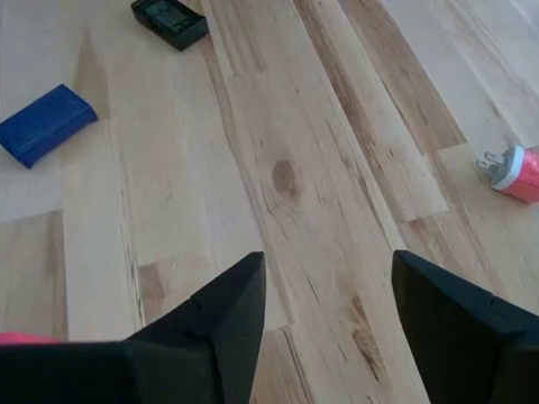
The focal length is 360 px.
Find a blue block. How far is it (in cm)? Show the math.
Location: (44, 121)
Edge pixels: (7, 151), (81, 98)
Apparent size = √((81 − 7)² + (151 − 98)²) = 91 px
Actual size ≈ 6.2 cm
Depth = focal length × actual size / apparent size = 360 × 6.2 / 91 = 24.5 cm
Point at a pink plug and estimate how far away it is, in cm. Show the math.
Location: (520, 172)
Edge pixels: (509, 194), (527, 150)
Apparent size = √((527 − 509)² + (194 − 150)²) = 48 px
Actual size ≈ 3.3 cm
Depth = focal length × actual size / apparent size = 360 × 3.3 / 48 = 24.8 cm
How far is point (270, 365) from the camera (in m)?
0.22
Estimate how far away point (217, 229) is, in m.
0.25
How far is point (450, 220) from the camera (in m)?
0.26
